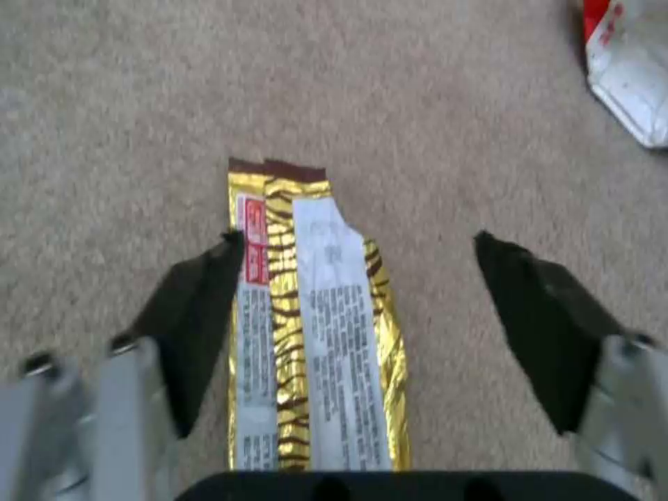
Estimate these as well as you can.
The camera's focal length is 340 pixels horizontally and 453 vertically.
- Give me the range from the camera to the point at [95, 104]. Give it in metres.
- 0.163 m.
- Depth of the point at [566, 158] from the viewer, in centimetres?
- 24.8 cm.
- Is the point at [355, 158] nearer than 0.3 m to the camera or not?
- Yep.
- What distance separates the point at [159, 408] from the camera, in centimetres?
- 7.0 cm.
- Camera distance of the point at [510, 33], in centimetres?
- 27.9 cm.
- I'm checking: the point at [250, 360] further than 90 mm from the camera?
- Yep.
